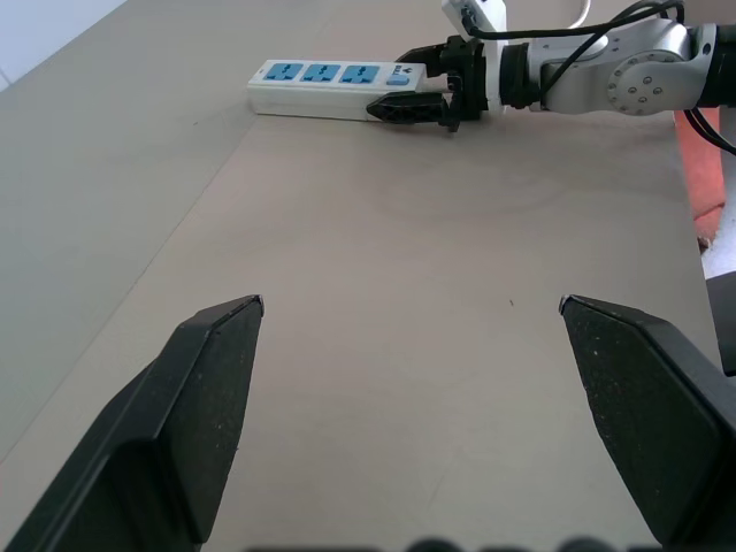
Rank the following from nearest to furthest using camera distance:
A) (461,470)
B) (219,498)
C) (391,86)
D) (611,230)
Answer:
(219,498) → (461,470) → (611,230) → (391,86)

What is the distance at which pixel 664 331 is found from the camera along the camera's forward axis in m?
0.072

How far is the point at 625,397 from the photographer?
3.08 inches

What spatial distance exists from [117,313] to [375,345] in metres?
0.199

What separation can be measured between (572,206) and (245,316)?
318 mm

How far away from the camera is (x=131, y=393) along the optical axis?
0.063 m

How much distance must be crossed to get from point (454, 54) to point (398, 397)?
0.947 ft

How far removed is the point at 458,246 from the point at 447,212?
0.037m

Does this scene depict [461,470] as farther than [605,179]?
No

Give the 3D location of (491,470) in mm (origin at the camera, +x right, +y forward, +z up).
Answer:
(64, 237, -102)

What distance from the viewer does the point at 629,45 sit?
0.330m

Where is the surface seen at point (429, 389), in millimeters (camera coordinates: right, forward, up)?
(36, 269, -66)

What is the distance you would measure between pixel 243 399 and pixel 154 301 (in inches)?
11.26

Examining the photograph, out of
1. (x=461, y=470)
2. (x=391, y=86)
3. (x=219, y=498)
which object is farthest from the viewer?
(x=391, y=86)

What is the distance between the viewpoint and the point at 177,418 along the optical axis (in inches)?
2.41

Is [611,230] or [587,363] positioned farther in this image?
[611,230]

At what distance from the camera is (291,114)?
1.558 ft

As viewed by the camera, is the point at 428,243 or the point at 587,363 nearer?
the point at 587,363

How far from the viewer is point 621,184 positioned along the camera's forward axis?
0.352 m

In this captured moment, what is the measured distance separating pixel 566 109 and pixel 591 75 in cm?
3.6

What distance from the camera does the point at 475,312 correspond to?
29.9 centimetres

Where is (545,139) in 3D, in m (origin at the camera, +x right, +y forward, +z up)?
(0.156, 0.397, 0.123)

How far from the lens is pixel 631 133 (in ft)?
1.263
